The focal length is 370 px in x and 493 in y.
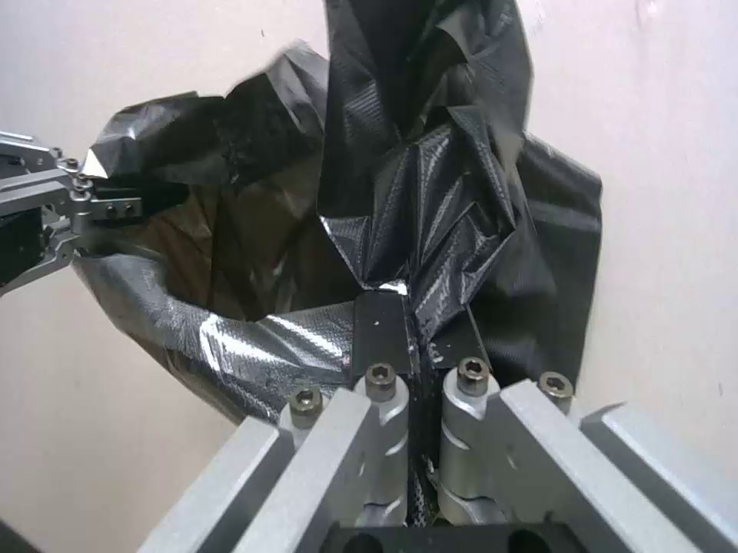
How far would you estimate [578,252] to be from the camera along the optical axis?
321 millimetres

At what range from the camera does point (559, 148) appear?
331 millimetres

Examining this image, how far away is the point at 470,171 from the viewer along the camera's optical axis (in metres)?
0.134

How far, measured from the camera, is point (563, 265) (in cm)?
32.3

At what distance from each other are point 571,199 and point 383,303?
264 millimetres

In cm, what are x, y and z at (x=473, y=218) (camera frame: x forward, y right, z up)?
(13.3, 3.8, 1.6)

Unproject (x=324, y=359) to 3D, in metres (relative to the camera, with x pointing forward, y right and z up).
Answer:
(0.131, -0.016, -0.022)

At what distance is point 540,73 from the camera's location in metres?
0.324

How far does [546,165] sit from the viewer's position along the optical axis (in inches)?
12.69

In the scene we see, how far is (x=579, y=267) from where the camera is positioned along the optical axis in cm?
32.2

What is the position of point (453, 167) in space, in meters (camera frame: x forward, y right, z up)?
(0.134, 0.030, 0.030)

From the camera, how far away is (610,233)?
1.074 feet

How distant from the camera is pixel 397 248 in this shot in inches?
5.43
